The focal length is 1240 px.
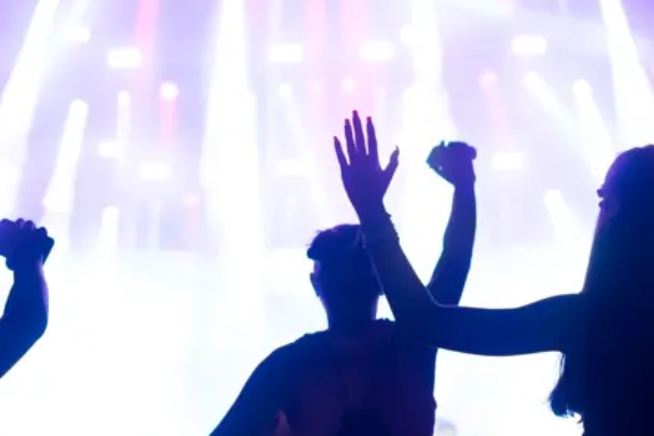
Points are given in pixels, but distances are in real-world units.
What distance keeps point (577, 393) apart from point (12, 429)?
1559 cm

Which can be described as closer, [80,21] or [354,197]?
[354,197]

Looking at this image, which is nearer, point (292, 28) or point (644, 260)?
point (644, 260)

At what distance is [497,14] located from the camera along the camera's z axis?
1663 cm

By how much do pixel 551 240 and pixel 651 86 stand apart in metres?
2.75

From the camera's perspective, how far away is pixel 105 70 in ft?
57.9

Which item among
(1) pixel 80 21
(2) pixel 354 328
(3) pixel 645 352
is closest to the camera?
(3) pixel 645 352

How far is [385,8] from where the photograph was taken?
1653 cm

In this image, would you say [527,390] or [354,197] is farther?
[527,390]

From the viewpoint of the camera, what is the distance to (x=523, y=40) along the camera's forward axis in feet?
55.8

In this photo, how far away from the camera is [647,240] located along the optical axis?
2374mm

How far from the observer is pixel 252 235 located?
18.6m

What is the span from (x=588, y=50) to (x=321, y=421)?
15.0 meters

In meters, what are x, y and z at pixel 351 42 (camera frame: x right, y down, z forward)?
(0.33, -2.43, 17.18)

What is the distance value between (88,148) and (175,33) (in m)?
2.66

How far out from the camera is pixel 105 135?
61.4 ft

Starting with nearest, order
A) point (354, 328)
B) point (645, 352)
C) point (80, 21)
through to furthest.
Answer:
point (645, 352) → point (354, 328) → point (80, 21)

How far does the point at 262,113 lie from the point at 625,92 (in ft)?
17.2

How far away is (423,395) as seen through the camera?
267 cm

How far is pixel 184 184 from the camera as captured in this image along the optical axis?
1950 cm

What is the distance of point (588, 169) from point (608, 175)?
15.7 meters

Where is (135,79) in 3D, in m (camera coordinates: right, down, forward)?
(-2.78, -2.02, 17.97)

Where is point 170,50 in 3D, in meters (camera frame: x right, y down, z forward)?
(-2.23, -2.39, 17.69)
